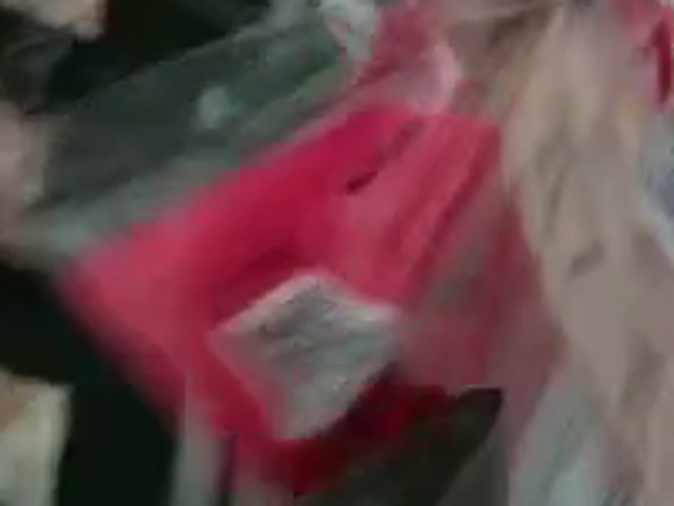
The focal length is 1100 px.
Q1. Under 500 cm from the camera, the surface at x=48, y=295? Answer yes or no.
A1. Yes.

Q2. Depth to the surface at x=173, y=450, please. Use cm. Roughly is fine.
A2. The surface at x=173, y=450 sits about 251 cm away.

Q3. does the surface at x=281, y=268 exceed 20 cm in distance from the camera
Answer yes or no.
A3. No.

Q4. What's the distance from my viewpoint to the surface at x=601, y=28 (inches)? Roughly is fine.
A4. Estimated at 5 in.

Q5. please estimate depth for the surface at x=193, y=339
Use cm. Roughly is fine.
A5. Somewhere near 10 cm.

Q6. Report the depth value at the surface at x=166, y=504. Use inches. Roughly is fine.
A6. Looks like 97 in.

